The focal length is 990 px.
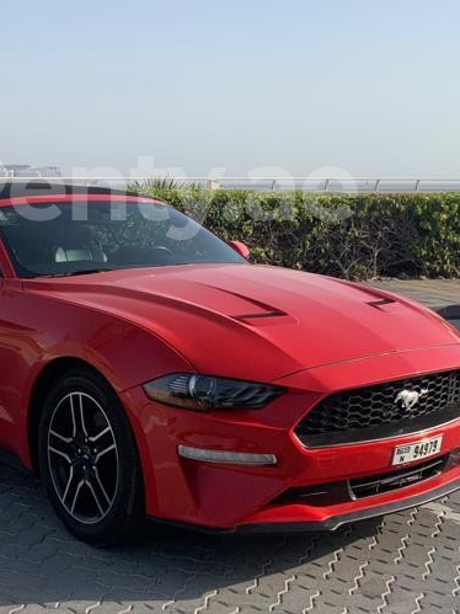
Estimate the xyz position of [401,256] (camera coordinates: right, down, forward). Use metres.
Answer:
(2.51, -0.76, 14.70)

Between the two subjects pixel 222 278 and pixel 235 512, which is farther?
pixel 222 278

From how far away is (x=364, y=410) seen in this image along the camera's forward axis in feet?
13.0

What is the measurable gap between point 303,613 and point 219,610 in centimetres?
30

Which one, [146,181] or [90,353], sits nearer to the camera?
[90,353]

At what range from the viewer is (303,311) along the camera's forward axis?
4.36 m

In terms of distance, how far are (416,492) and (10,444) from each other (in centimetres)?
181

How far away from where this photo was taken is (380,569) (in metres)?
4.20

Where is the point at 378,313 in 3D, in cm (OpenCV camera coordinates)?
(67, 2, 456)

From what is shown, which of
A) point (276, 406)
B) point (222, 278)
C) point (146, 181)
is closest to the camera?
point (276, 406)

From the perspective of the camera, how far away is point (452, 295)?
12665mm

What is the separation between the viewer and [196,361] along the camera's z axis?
3812 millimetres

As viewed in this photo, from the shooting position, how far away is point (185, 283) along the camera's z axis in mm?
4626

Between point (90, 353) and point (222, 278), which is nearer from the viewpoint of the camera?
point (90, 353)

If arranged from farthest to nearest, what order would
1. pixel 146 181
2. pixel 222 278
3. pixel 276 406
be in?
pixel 146 181, pixel 222 278, pixel 276 406

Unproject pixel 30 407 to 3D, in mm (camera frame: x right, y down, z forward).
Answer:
(-893, 448, 4433)

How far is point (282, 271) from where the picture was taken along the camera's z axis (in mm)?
5356

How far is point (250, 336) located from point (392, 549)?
118cm

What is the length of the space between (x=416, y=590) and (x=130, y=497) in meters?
1.15

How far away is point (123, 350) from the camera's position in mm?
3973

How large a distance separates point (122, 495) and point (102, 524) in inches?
8.4

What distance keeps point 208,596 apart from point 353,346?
1.11 metres

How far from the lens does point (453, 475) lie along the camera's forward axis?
443 cm
